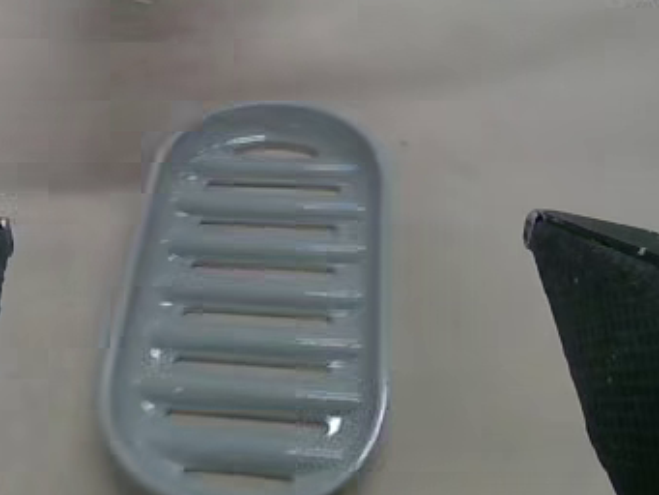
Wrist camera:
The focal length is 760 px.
Give me the depth of point (658, 4).
Answer:
24.0 cm.
Q: distance between point (118, 223) and point (632, 45)?
Answer:
15.6 cm.
Depth reading at point (372, 16)?
Answer:
23.3 cm.
Which of point (339, 418) and point (118, 223) is at the greater distance from the camera?
Answer:
Point (118, 223).
Need depth of point (221, 211) from the camera.
Answer:
19.0 cm.
Point (658, 4) from point (105, 339), distance?
Answer:
19.2 cm.
Guess how far point (105, 339) is from the lens.
Answer:
17.0 cm.
Is point (632, 45) at less than 9.6 cm from the camera?
Answer:
No.
